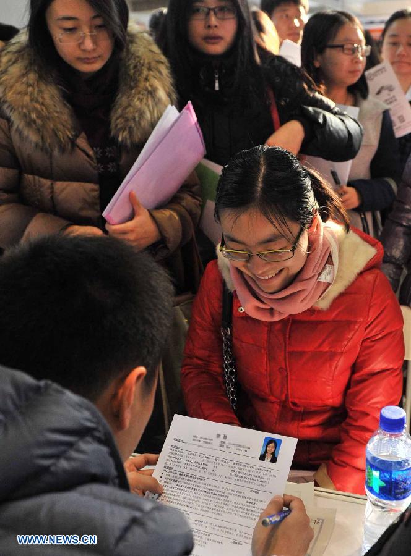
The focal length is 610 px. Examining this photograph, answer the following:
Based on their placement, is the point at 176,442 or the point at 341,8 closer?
the point at 176,442

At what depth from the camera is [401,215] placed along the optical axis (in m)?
2.00

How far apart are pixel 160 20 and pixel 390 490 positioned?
199 centimetres

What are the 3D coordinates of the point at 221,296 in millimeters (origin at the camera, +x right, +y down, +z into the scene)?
(42, 49, 1586)

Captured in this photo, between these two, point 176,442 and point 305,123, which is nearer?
point 176,442

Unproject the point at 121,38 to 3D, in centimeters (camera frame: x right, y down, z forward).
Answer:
(-24, -70, 178)

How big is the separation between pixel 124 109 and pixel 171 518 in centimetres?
138

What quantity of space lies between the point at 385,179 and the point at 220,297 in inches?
38.3

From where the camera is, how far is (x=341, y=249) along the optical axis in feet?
4.82

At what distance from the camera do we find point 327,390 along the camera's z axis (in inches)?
57.7

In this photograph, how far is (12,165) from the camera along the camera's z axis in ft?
5.93

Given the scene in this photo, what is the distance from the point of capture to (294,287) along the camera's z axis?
55.4 inches

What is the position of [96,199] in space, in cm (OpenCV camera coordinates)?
(-32, -23, 179)

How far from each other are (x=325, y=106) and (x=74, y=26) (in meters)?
0.79

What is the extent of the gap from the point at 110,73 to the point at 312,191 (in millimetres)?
789

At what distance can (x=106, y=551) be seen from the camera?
23.3 inches

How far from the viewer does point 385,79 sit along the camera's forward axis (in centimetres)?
252

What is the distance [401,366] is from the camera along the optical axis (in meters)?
1.45

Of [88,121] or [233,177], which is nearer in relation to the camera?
[233,177]

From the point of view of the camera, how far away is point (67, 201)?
5.83ft

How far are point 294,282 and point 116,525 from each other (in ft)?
2.96

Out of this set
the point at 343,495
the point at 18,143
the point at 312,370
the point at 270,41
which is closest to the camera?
the point at 343,495

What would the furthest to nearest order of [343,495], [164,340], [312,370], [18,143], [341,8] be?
[341,8], [18,143], [312,370], [343,495], [164,340]
